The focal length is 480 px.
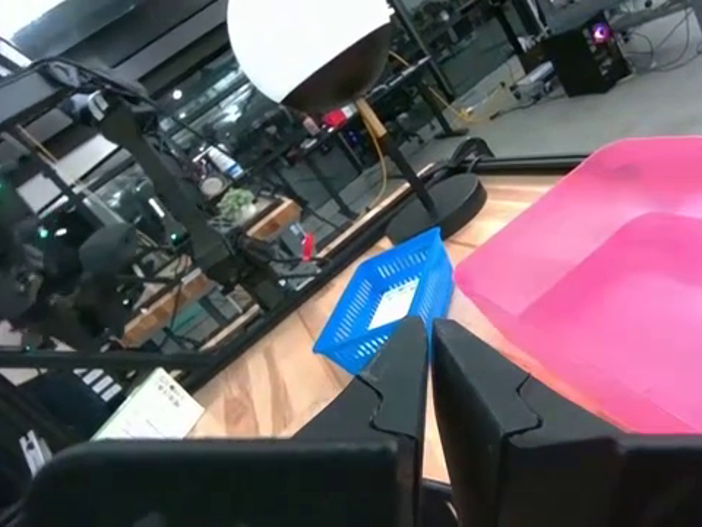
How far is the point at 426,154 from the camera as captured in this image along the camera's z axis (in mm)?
4661

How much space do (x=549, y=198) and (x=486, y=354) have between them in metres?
0.330

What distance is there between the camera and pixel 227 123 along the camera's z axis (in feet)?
14.642

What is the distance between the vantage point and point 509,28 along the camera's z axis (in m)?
4.176

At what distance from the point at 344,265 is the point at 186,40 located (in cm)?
427.7

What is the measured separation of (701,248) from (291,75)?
17.59 inches

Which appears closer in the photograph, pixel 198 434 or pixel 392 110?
pixel 198 434

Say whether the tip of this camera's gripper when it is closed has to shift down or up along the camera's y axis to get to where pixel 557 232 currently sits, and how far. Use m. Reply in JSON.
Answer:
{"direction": "up", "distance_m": 0.044}

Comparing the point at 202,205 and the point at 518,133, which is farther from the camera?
the point at 518,133

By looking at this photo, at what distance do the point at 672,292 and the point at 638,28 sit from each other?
3784 millimetres

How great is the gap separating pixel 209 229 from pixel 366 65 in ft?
1.042

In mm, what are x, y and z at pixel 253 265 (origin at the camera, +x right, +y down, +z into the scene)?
(-145, 3, 739)

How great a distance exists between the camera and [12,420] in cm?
68.2

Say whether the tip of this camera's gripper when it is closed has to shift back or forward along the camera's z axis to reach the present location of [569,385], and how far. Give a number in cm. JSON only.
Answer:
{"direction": "forward", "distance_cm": 18.7}

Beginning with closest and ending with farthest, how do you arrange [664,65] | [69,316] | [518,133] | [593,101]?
[69,316] → [664,65] → [593,101] → [518,133]

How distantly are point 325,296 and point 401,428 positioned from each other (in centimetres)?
67.0

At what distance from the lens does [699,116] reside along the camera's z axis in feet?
7.154

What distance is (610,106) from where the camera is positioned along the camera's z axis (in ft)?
9.670

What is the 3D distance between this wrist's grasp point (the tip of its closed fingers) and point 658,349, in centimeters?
23.8

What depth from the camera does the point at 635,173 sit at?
372 mm

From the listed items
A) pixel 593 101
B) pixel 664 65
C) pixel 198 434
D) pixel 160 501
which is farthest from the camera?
pixel 593 101

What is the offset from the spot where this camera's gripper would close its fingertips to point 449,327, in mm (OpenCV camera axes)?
(1, -5, -10)

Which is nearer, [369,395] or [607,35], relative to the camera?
[369,395]

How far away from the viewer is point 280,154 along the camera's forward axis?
460.0 cm

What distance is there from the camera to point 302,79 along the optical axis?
55.1 centimetres

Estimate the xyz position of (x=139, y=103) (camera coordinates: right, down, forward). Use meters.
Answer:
(-0.291, -0.222, 0.682)

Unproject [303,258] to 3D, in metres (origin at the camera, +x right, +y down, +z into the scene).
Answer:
(-0.078, -0.009, 0.815)
